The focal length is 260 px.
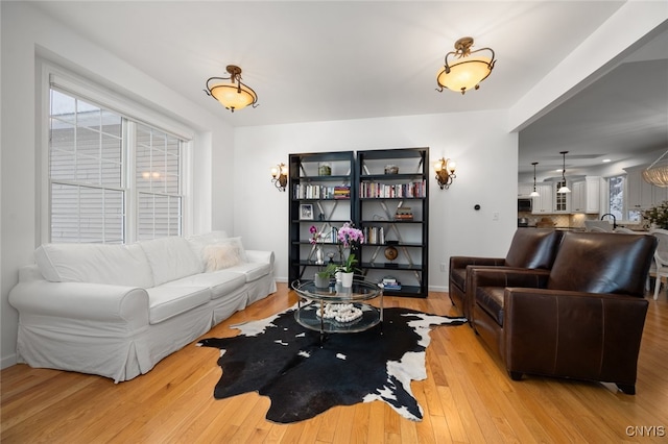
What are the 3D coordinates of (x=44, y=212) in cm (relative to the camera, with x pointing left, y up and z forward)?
(247, 8, 221)

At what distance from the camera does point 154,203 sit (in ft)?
11.2

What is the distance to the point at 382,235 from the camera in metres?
3.88

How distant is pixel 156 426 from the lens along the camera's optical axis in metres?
1.37

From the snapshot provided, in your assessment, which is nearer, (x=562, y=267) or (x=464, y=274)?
(x=562, y=267)

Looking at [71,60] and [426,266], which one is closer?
[71,60]

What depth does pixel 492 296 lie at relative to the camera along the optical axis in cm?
212

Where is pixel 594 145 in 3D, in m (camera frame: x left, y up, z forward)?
(-5.43, 1.60, 5.42)

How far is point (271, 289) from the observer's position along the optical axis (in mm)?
3803

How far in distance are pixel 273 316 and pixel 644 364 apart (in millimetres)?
3188

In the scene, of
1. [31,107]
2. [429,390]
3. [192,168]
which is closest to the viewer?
[429,390]

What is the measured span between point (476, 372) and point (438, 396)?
1.53 ft

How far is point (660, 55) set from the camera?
2357 mm

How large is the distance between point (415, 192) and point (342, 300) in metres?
2.19

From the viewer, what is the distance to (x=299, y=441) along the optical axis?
1283 millimetres

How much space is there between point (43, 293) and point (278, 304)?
208 cm

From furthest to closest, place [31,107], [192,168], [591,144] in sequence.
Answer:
[591,144] → [192,168] → [31,107]

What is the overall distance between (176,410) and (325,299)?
1.19 m

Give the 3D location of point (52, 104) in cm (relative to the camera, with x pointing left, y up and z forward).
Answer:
(253, 106, 234)

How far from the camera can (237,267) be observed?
3.36 meters

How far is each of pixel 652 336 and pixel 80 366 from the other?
4845mm

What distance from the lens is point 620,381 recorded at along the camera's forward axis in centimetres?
164
